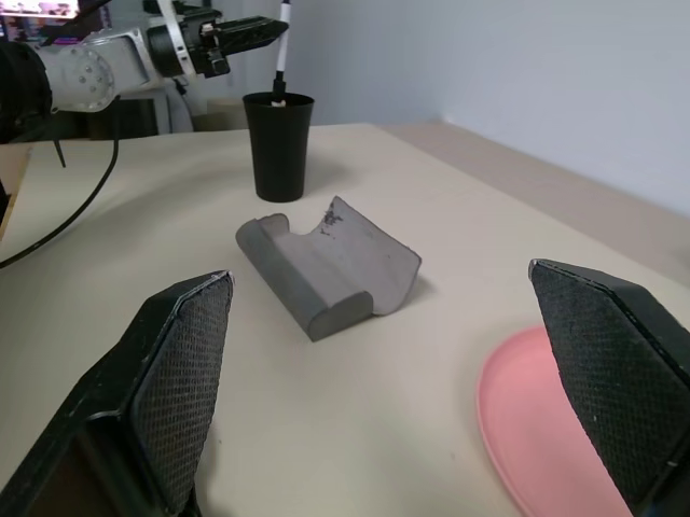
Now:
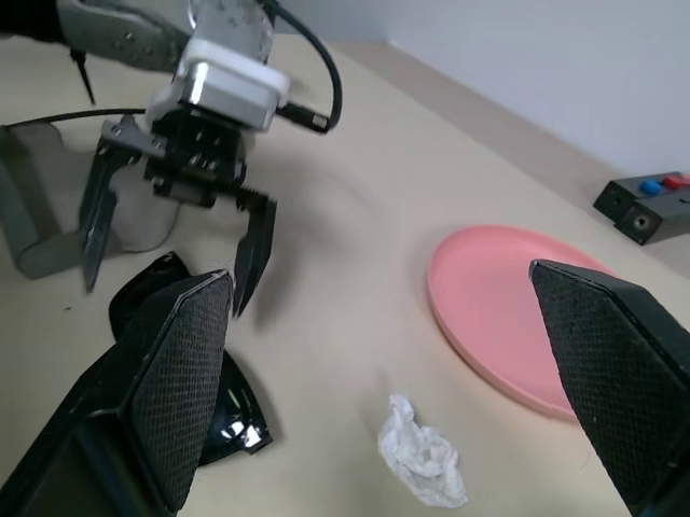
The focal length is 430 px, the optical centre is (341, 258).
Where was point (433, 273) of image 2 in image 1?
[485, 391]
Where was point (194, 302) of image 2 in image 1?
on the gripper
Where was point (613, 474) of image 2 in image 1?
on the gripper
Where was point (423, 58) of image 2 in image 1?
[477, 131]
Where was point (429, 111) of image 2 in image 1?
[484, 185]
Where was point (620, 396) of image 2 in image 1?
on the gripper
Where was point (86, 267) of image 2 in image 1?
hidden
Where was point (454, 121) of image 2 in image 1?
[513, 193]
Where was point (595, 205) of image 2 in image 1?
out of view
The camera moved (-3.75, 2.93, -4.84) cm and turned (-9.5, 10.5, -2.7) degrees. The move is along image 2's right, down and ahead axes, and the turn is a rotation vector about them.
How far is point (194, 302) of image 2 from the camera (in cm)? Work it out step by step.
Match in image 1: it moves with the camera, so can't triangulate
Estimated depth ≈ 7.8 cm
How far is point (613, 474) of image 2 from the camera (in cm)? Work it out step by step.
Match in image 1: it moves with the camera, so can't triangulate
Estimated depth ≈ 7.1 cm
